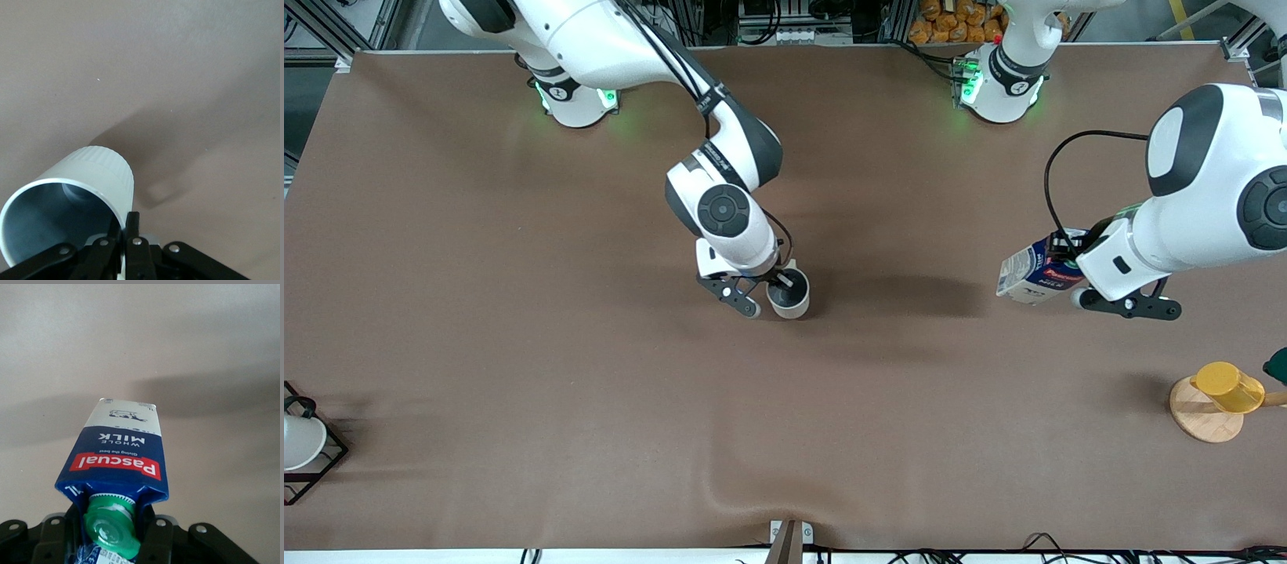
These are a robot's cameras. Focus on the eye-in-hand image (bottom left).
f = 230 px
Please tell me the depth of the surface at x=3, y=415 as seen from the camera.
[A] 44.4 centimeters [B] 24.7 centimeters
A
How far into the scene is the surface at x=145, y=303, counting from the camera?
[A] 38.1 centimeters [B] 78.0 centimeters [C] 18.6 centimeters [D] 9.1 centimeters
A
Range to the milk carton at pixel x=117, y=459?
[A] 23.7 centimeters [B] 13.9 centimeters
B
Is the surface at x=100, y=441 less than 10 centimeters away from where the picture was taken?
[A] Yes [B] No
B
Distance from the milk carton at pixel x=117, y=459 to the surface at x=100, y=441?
2.4 centimeters
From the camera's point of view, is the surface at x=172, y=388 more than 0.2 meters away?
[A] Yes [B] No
A
